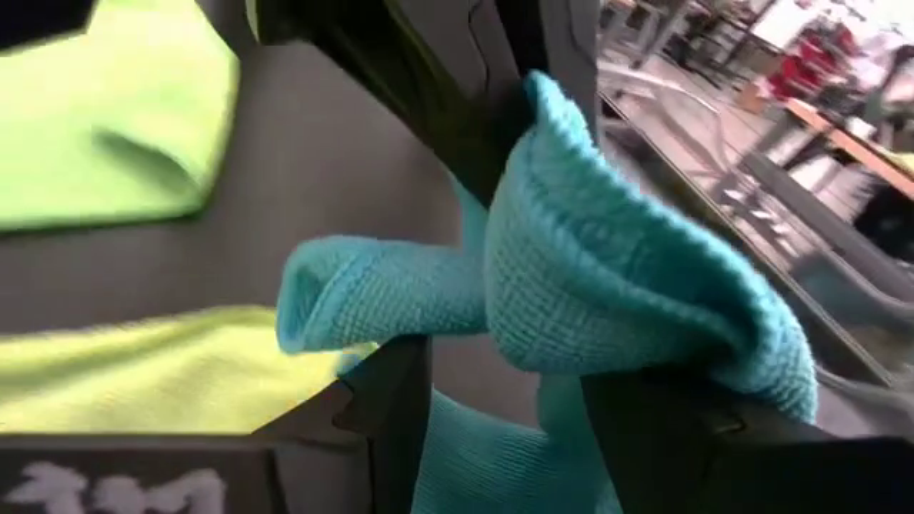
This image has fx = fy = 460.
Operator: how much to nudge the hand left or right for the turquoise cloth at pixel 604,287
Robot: right: 1cm
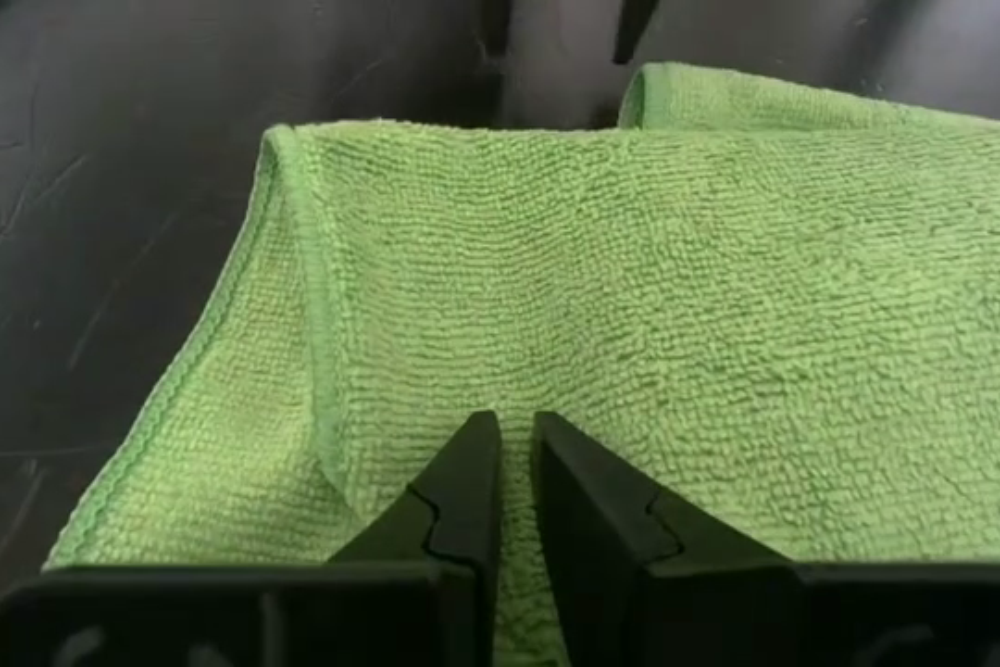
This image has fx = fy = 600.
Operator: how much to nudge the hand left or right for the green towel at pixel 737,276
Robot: right: 5cm
